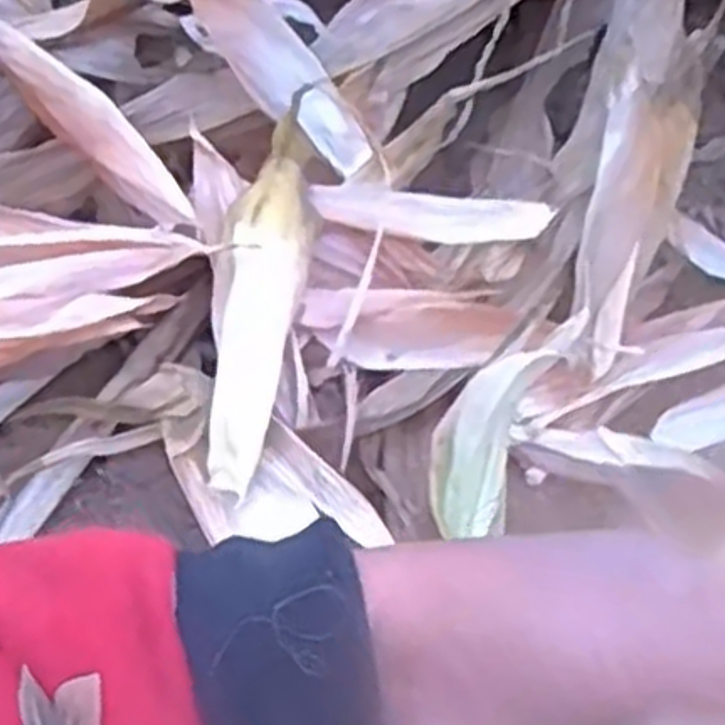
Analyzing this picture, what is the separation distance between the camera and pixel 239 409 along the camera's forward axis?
68.0 centimetres

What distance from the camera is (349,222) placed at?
0.724 m

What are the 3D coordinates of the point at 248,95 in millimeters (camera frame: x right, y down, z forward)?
(-77, -176, 722)

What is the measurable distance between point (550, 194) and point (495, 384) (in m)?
0.140

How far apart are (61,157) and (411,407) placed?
0.996ft

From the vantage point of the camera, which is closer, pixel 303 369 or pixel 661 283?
pixel 303 369

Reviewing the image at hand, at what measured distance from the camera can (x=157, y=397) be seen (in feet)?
2.233

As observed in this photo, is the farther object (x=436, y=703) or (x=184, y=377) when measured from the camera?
(x=184, y=377)

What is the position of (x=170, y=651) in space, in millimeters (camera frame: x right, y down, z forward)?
(-45, 69, 251)

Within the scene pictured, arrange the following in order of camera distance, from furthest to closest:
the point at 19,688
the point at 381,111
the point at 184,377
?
the point at 381,111, the point at 184,377, the point at 19,688

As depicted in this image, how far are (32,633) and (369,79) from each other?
567 millimetres

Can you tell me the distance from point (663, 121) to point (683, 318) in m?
0.167

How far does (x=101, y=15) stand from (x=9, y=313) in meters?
0.231

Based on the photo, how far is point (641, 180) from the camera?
690 millimetres

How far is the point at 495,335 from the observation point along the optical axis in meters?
0.698

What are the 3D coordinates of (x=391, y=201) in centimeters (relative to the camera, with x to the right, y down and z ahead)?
(1.6, -10.3, 71.4)

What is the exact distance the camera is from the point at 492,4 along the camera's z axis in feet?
2.566

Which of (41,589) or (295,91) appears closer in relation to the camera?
(41,589)

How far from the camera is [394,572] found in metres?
0.273

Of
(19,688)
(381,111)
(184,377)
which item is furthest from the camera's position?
(381,111)

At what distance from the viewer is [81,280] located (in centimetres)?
65.4

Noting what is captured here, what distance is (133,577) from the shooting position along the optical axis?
0.855ft

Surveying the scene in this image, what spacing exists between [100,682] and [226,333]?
44.6cm
